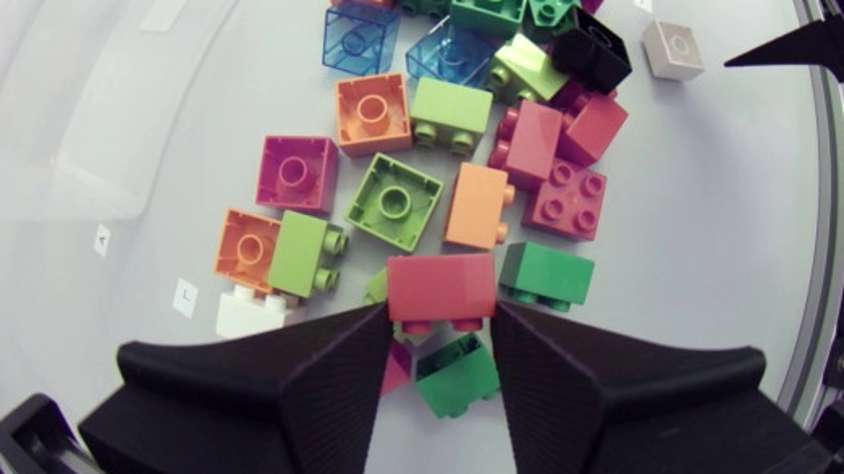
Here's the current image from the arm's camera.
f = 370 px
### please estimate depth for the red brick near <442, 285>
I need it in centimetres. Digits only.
10.2

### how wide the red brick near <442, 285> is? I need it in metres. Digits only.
0.019

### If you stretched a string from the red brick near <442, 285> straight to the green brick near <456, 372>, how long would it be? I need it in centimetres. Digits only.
5.3

